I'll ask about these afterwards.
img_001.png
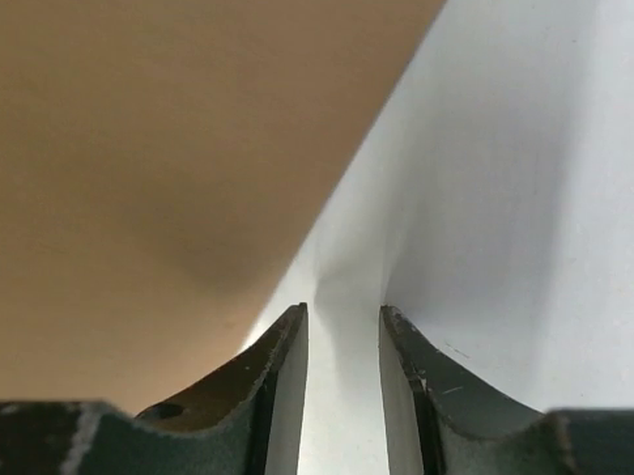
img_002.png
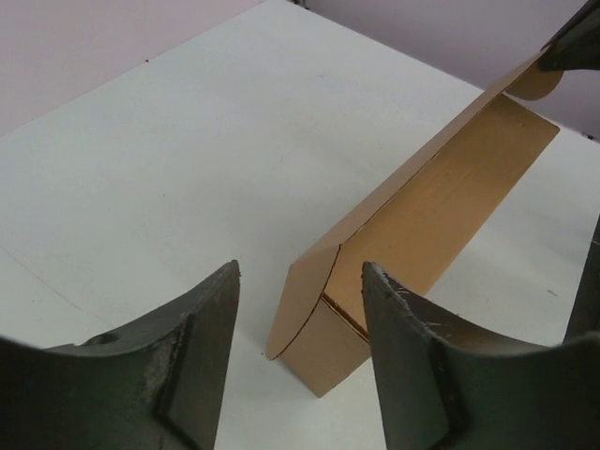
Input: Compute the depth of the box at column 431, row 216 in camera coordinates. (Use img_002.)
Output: Somewhere near 0.235 m.
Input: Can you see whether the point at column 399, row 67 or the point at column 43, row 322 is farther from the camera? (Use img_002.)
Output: My answer is the point at column 399, row 67.
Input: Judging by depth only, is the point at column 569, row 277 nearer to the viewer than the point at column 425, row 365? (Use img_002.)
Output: no
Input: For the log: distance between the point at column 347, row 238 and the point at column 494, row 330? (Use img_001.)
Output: About 0.050 m apart.
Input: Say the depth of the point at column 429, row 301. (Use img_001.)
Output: The camera is 0.145 m from the point at column 429, row 301.
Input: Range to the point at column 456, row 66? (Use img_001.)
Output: The depth is 0.128 m.
